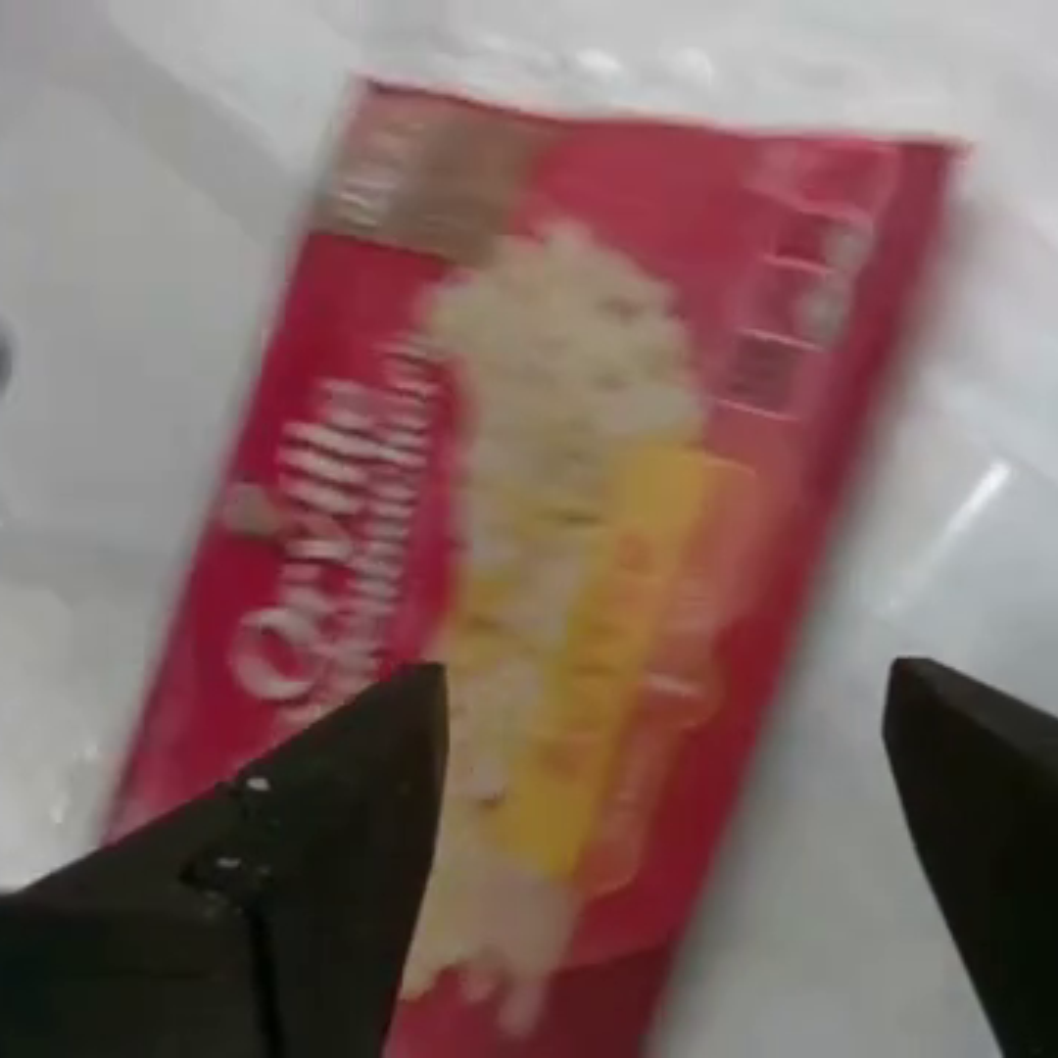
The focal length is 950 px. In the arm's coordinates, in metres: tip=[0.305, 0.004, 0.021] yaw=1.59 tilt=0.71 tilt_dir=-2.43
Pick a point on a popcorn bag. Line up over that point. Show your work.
Popcorn bag: pixel (589, 327)
Where the gripper would land: (737, 695)
Error right in the picture ≈ -0.022 m
Error up in the picture ≈ 0.056 m
Picture right, in the arm's axes = (cos(yaw), sin(yaw)) = (cos(1.59), sin(1.59)) = (-0.019, 1.000)
Picture up, in the arm's axes = (-sin(yaw), cos(yaw)) = (-1.000, -0.019)
Move = error right × picture right + error up × picture up = -0.022 × (-0.019, 1.000) + 0.056 × (-1.000, -0.019) = (-0.056, -0.023) m
Goal = tip + move = (0.305, 0.004) + (-0.056, -0.023) = (0.249, -0.019) m
Length of the move = √((-0.056)² + (-0.023)²) = 0.061 m
Lined up before moving (within 0.02 m)? 0.061 ≥ 0.02, so no
